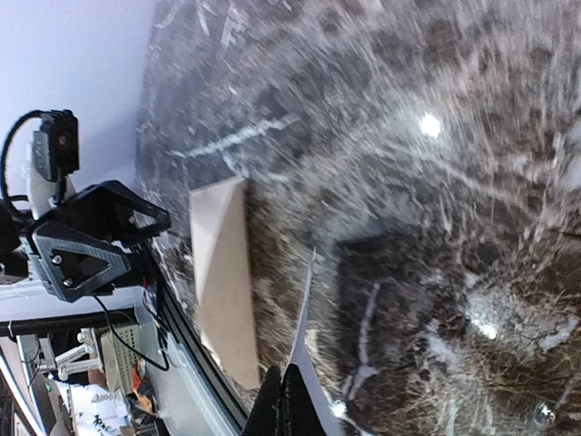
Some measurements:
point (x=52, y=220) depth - 19.3 centimetres.
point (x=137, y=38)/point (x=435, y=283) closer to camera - Point (x=435, y=283).
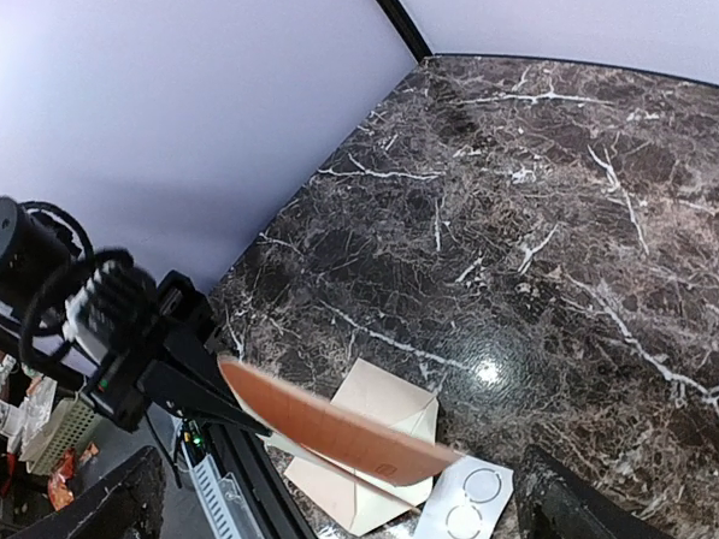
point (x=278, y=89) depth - 70.9 centimetres.
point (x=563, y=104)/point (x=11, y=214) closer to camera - Point (x=11, y=214).
